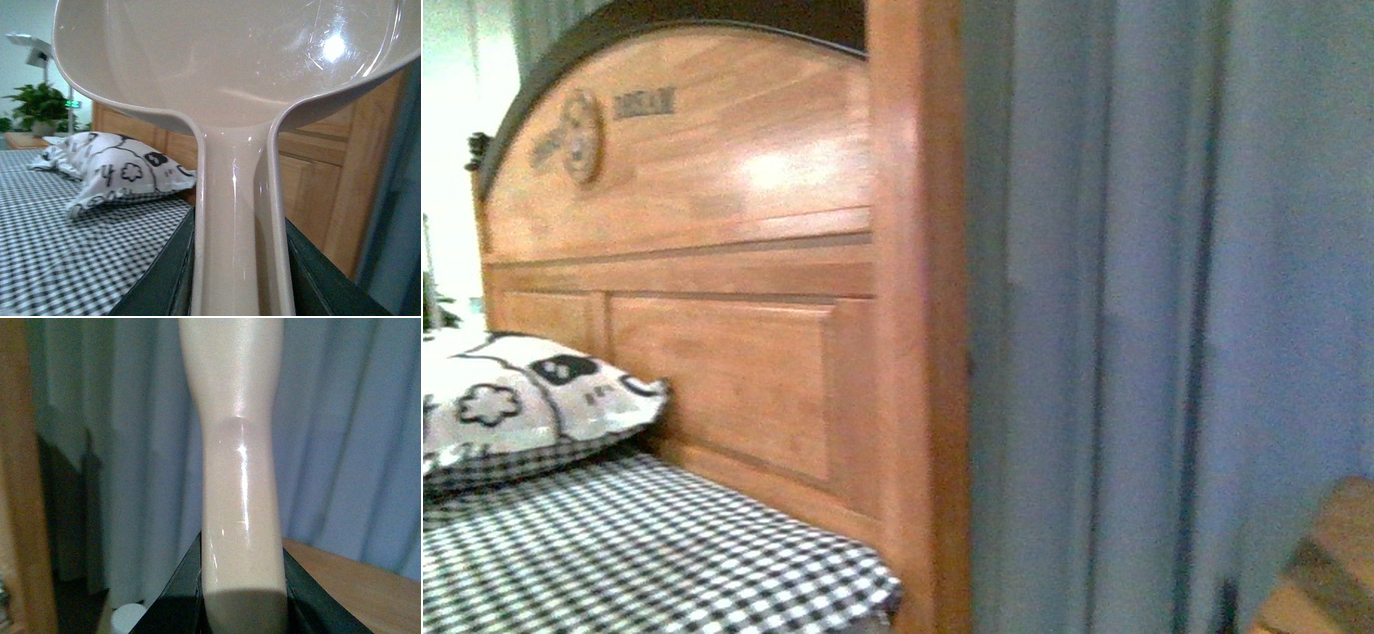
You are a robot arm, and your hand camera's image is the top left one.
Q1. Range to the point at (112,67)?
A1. 18.7 centimetres

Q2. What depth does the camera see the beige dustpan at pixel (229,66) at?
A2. 17.5 centimetres

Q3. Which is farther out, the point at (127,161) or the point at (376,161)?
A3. the point at (127,161)

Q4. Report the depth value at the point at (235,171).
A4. 10.1 centimetres

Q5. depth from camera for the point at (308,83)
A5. 16.0 centimetres

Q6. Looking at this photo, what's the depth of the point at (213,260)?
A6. 8.2 centimetres

